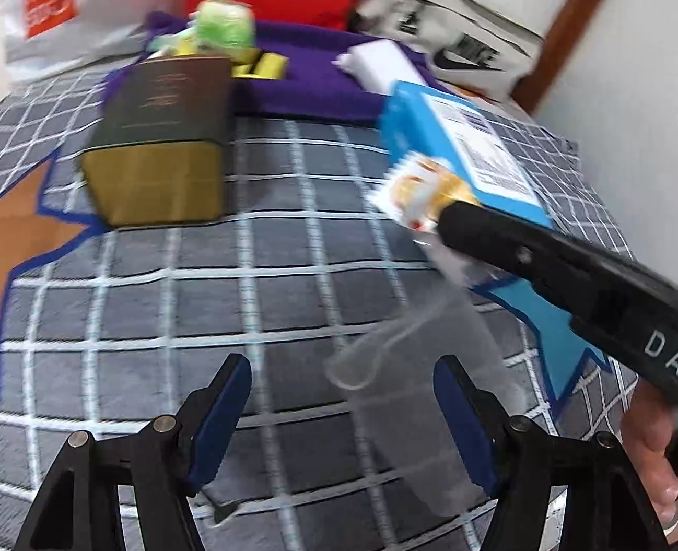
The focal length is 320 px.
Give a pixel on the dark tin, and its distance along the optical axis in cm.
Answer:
(165, 144), 12.4 cm

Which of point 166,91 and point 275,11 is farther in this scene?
point 275,11

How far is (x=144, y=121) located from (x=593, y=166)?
737 millimetres

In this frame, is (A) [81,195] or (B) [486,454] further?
(A) [81,195]

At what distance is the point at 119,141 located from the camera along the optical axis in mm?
116

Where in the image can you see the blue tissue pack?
(457, 144)

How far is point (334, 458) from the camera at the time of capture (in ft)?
0.429

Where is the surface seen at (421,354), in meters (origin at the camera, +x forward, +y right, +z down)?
(0.168, 0.045, 0.043)

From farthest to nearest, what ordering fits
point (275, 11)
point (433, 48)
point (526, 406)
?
point (433, 48) > point (275, 11) > point (526, 406)

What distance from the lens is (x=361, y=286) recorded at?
7.19 inches

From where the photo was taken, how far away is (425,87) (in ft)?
0.773

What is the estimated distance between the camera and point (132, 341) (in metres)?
0.130

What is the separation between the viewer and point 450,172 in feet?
0.413

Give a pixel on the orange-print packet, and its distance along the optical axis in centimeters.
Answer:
[413,196], 11.9 centimeters

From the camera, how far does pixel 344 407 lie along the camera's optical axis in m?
0.144

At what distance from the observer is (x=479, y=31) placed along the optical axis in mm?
359

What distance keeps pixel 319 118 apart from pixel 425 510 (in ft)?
0.965

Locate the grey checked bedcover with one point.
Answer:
(139, 332)

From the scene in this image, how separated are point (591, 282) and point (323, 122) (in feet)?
0.835

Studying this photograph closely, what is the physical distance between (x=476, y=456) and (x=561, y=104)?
792 millimetres

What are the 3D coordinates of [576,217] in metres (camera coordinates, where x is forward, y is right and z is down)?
(0.319, 0.299, -0.074)
